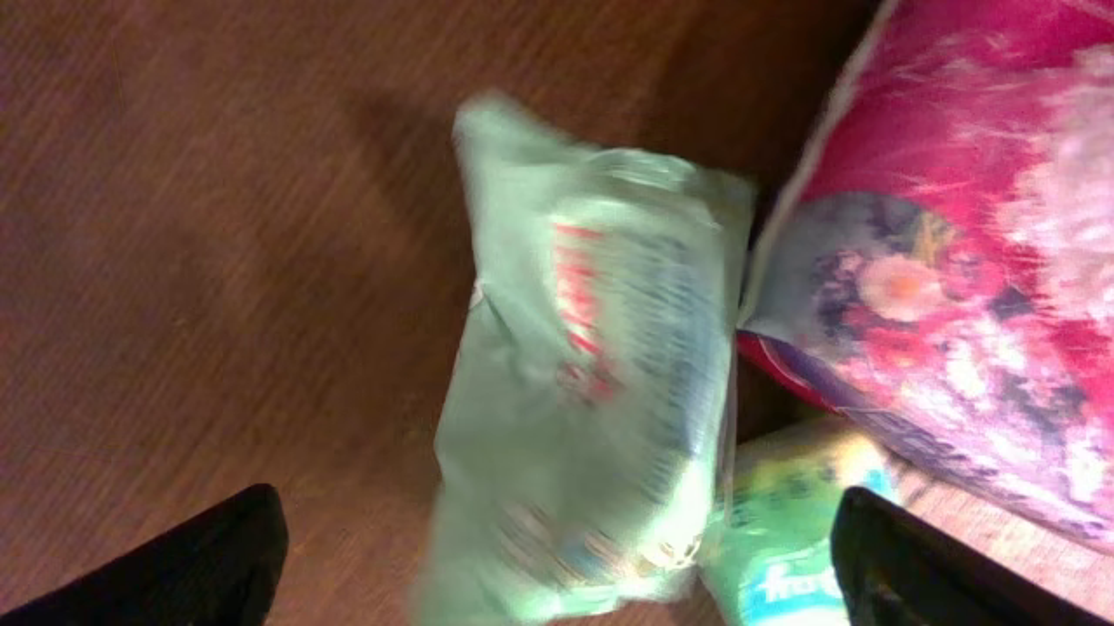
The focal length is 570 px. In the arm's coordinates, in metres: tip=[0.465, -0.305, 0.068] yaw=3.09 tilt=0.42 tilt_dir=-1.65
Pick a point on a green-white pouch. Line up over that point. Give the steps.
Green-white pouch: at (578, 433)
Spot straight below the gripper: (550, 444)
Error right in the image ≈ 0.007 m
Error up in the image ≈ 0.003 m
Image right, in the arm's axes = (cos(yaw), sin(yaw)) = (cos(3.09), sin(3.09)) = (-0.999, 0.052)
Image up, in the arm's axes = (-sin(yaw), cos(yaw)) = (-0.052, -0.999)
Move = error right × image right + error up × image up = 0.007 × (-0.999, 0.052) + 0.003 × (-0.052, -0.999) = (-0.007, -0.003) m
Target = tip + move = (0.465, -0.305) + (-0.007, -0.003) = (0.458, -0.308) m
Length of the move = √((-0.007)² + (-0.003)²) = 0.008 m
Already lined up (within 0.02 m)? 0.008 < 0.02, so yes
